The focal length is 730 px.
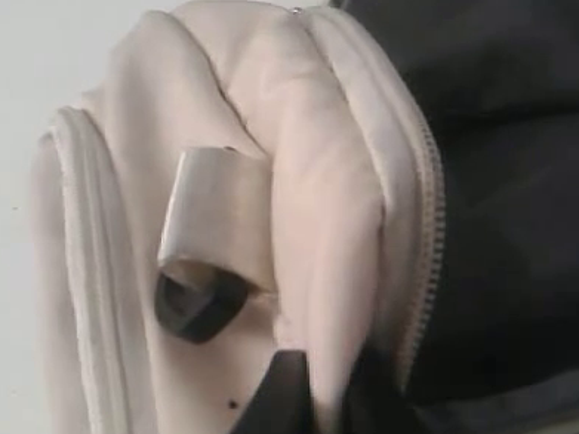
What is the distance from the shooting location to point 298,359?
11.1 centimetres

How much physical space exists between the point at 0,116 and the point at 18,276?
15.3 centimetres

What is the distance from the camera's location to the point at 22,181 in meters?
0.46

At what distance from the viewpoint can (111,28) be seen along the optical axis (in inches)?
22.59

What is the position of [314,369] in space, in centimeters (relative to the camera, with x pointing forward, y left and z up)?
(10.6, -0.4, -2.2)

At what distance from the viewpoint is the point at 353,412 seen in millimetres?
95

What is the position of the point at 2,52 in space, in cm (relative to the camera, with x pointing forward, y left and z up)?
(56.9, 21.9, 12.6)

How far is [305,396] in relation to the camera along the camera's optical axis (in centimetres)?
9.9

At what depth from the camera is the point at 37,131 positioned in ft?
1.62

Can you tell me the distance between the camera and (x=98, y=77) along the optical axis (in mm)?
529

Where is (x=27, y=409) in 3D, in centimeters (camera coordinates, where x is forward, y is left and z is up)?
(35.0, 12.3, -9.0)

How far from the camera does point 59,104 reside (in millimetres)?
512

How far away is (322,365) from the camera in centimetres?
10.7

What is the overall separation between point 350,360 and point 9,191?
0.40 metres
